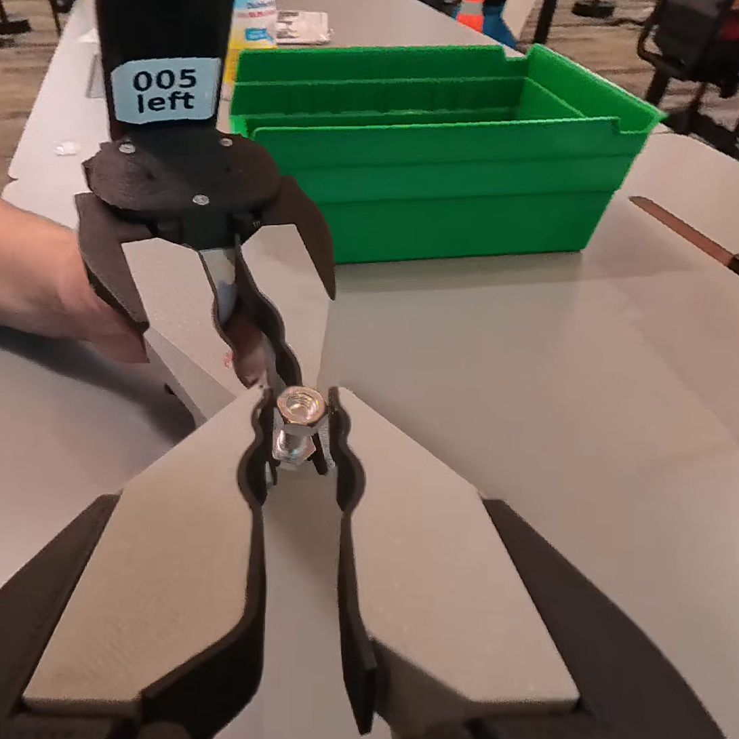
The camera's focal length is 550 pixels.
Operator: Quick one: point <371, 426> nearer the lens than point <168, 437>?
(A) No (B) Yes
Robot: (B) Yes
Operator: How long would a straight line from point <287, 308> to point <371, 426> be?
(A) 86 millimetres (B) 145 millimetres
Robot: (A) 86 millimetres
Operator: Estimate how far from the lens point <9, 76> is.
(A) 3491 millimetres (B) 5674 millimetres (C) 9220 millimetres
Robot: (A) 3491 millimetres
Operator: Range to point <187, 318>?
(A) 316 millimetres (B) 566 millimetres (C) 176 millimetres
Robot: (C) 176 millimetres
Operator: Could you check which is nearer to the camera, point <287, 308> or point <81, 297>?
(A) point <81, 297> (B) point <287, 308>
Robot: (B) point <287, 308>
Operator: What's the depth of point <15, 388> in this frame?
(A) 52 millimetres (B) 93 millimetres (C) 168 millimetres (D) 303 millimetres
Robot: (D) 303 millimetres
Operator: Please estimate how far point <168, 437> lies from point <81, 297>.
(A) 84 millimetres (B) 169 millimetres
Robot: (A) 84 millimetres
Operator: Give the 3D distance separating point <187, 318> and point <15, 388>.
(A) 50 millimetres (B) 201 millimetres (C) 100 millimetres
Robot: (B) 201 millimetres
